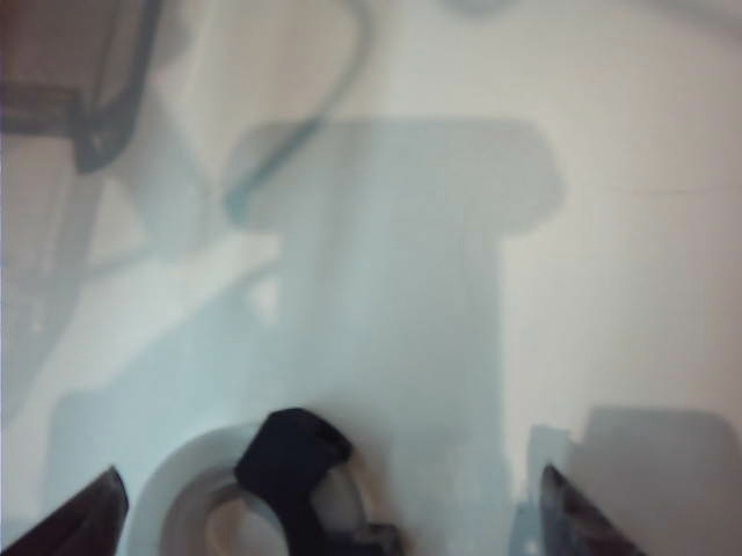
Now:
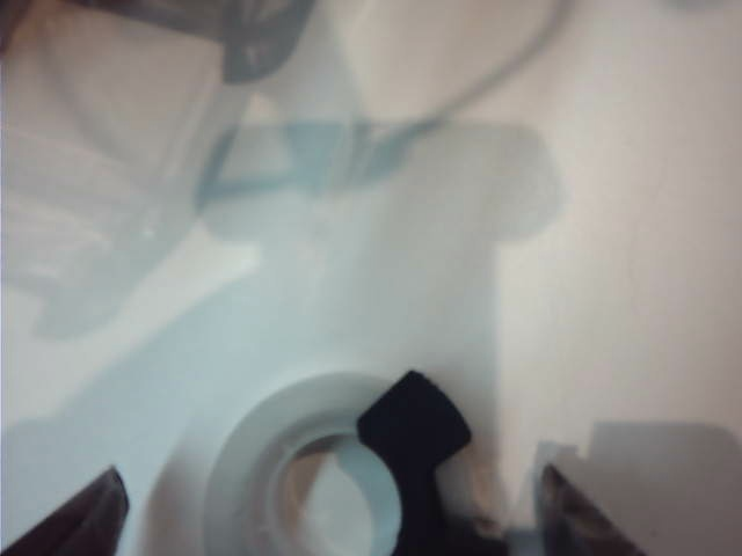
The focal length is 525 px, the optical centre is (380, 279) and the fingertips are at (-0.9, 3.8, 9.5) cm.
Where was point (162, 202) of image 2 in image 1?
[45, 295]
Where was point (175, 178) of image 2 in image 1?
[51, 272]
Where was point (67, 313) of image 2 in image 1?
out of view
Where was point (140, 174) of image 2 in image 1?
[22, 274]
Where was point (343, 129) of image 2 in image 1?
[188, 193]
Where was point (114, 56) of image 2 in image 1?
out of view
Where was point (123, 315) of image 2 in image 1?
[29, 405]
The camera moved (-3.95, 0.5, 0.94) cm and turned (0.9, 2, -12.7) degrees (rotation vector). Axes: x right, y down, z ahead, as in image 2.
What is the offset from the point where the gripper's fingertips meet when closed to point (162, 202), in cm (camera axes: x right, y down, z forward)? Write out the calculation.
Match in image 1: (45, 295)
Lens distortion: small
Corrected for the turn = (45, 295) rotated by (-0.9, -2, 12.7) degrees = (23, 226)
Disparity in x = 23 − 162 = -139 px
Pixels from centre = 23 − 380 = -357 px
Depth = (focal length × move right − pixels from centre × move ahead) / disparity = (525 × (-3.95) − (-357) × 0.94) / (-139) = (-2073.75 − (-335.58)) / (-139) = -1738.17 / (-139) = 12.5 cm
Right of the camera = (x − centre x) × depth / focal length = (162 − 380) × 12.5 / 525 = -5.2 cm
Down from the camera = (y − centre y) × depth / focal length = (202 − 279) × 12.5 / 525 = -1.8 cm
From the fingertips = (right, down, depth) − fingertips = (-5.2, -1.8, 12.5) − (-0.9, 3.8, 9.5) = (-4.3, -5.6, 3.0) cm
Would the fingertips close on that exact spot? no
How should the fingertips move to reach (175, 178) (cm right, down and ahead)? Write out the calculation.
Match in image 1: (51, 272)
Lens distortion: small
Corrected for the turn = (51, 272) rotated by (-0.9, -2, 12.7) degrees = (34, 204)
Disparity in x = 34 − 175 = -141 px
Pixels from centre = 34 − 380 = -346 px
Depth = (focal length × move right − pixels from centre × move ahead) / disparity = (525 × (-3.95) − (-346) × 0.94) / (-141) = (-2073.75 − (-325.24)) / (-141) = -1748.51 / (-141) = 12.4 cm
Right of the camera = (x − centre x) × depth / focal length = (175 − 380) × 12.4 / 525 = -4.8 cm
Down from the camera = (y − centre y) × depth / focal length = (178 − 279) × 12.4 / 525 = -2.4 cm
From the fingertips = (right, down, depth) − fingertips = (-4.8, -2.4, 12.4) − (-0.9, 3.8, 9.5) = (-3.9, -6.2, 2.9) cm
Would the fingertips close on that exact spot? no
